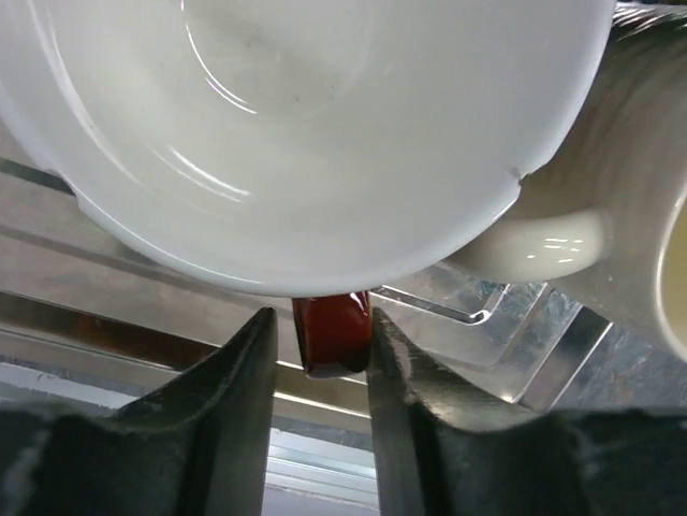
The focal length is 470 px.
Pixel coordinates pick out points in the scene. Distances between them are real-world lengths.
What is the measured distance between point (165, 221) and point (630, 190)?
0.344 feet

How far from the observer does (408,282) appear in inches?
7.76

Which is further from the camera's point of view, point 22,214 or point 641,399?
point 641,399

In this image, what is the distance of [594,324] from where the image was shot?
22.9 cm

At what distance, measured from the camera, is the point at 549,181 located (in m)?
0.13

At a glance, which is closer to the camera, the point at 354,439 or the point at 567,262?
the point at 567,262

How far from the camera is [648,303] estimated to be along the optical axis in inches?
4.58

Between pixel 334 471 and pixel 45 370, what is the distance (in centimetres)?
16.0

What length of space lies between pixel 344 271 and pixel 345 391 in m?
0.14

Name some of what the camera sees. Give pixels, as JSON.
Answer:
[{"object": "cream cup", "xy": [293, 129]}]

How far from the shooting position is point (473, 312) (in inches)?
8.30

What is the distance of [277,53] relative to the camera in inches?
5.49

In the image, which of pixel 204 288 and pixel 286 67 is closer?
pixel 286 67

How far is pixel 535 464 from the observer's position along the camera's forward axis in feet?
0.13

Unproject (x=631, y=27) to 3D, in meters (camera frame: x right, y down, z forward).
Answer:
(0.082, -0.065, 0.134)

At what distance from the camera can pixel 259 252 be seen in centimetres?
8.7

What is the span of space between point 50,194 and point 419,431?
0.15m

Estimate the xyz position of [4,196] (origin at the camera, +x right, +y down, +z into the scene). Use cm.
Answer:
(-11.4, -2.1, 15.0)
